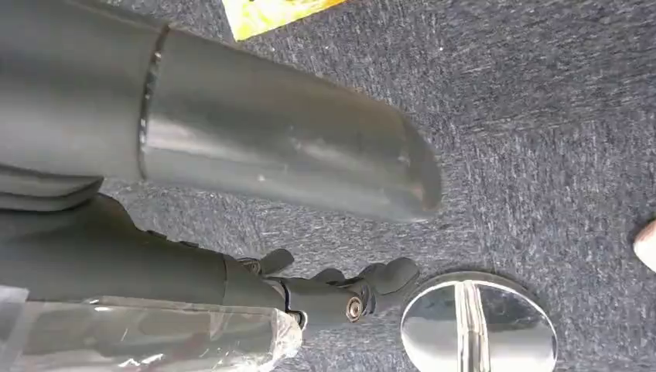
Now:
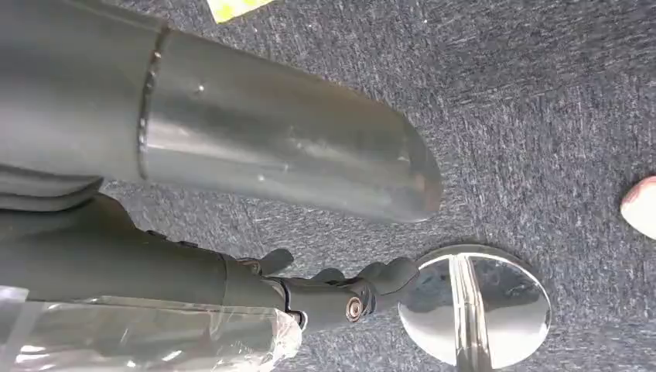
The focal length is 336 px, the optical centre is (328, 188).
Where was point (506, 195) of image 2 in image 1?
[515, 225]
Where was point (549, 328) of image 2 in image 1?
[556, 361]
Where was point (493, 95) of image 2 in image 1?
[506, 125]
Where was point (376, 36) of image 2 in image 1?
[391, 60]
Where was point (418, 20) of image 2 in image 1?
[434, 47]
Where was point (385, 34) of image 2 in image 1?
[400, 59]
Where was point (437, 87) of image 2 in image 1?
[450, 113]
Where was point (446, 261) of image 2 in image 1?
[452, 287]
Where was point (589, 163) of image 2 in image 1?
[603, 198]
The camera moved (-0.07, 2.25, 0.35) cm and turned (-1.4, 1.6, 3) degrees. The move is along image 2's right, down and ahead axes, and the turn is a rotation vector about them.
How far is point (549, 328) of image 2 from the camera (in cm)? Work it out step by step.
In image 1: (556, 361)
Lens distortion: small
Without the rotation = (556, 361) rotated by (1.4, -1.6, -3) degrees = (548, 336)
Parallax in y = 336 - 328 = 8 px, too small to triangulate
Depth by eye ≈ 73.6 cm
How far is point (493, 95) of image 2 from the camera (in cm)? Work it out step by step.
In image 1: (506, 125)
Lens distortion: small
Without the rotation = (506, 125) rotated by (1.4, -1.6, -3) degrees = (491, 108)
Parallax in y = 108 - 95 = 13 px
Pixels from centre = 108 - 188 = -80 px
Depth = (focal length × move down - pixels from centre × move ahead) / parallax = (336 × 2.25 - (-80) × 0.35) / 13 = (756 - (-28)) / 13 = 784 / 13 = 60.3 cm
